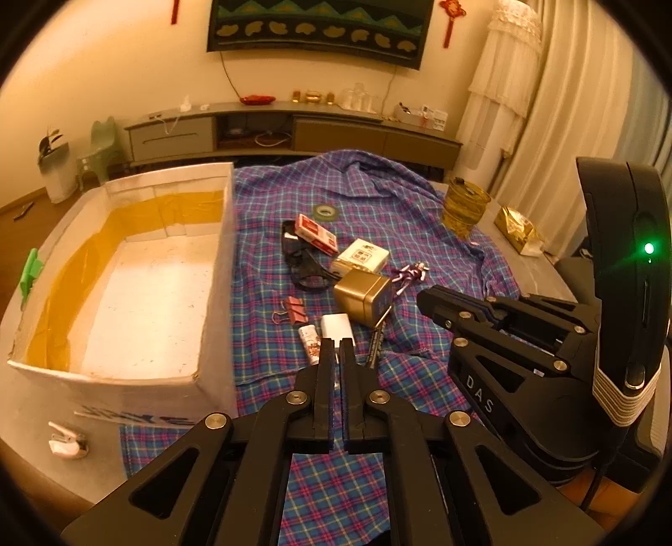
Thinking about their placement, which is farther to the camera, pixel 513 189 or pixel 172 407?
pixel 513 189

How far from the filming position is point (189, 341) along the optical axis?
25.7 cm

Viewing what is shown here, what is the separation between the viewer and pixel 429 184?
0.562 metres

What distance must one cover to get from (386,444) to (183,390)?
11.6 centimetres

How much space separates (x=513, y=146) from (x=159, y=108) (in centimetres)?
259.0

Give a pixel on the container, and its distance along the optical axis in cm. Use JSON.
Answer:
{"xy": [126, 286], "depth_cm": 28.9}

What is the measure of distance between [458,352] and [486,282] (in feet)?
1.174

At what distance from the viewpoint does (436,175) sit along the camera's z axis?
1.759 meters

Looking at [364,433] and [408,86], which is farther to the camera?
[408,86]

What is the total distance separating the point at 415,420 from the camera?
0.218 ft

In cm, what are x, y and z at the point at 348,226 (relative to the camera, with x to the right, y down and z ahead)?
(2.9, -8.9, 43.8)

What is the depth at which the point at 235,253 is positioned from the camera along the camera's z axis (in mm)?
359

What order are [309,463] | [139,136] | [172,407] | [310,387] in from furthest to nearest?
[139,136], [309,463], [172,407], [310,387]

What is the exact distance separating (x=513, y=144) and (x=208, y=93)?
2198 millimetres

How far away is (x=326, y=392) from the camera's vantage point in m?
0.083

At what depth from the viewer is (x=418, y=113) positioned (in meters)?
1.567

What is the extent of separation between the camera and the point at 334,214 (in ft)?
1.503

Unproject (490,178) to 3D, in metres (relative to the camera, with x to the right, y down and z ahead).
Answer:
(1.260, -0.795, 1.668)
